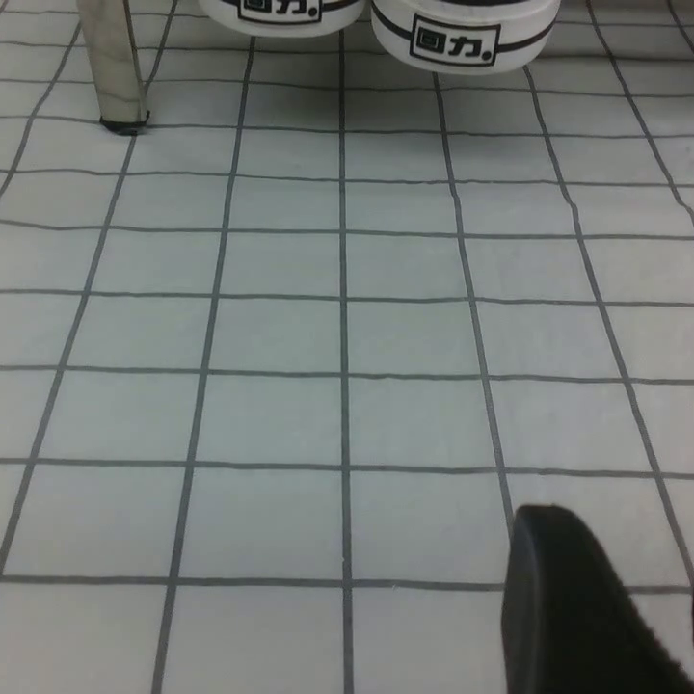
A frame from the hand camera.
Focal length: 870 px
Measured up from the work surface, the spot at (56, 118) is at 0.0 cm.
